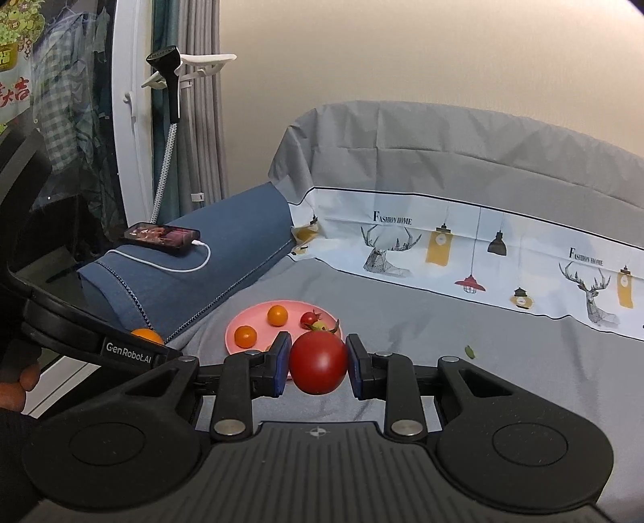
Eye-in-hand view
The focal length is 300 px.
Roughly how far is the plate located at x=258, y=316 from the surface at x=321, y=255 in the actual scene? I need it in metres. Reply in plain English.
As the crow flies, the plate located at x=258, y=316 to the surface at x=321, y=255 is 0.310 metres.
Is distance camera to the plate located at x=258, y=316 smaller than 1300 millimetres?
Yes
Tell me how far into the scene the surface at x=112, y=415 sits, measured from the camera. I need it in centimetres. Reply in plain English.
The surface at x=112, y=415 lies at roughly 5.1 centimetres from the camera.
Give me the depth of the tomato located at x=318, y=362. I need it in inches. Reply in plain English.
Along the camera's viewing axis, the tomato located at x=318, y=362 is 4.8 inches out.
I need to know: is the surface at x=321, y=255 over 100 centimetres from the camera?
No
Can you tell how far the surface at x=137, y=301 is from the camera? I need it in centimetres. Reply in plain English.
Measured from the camera, the surface at x=137, y=301 is 39.9 centimetres away.
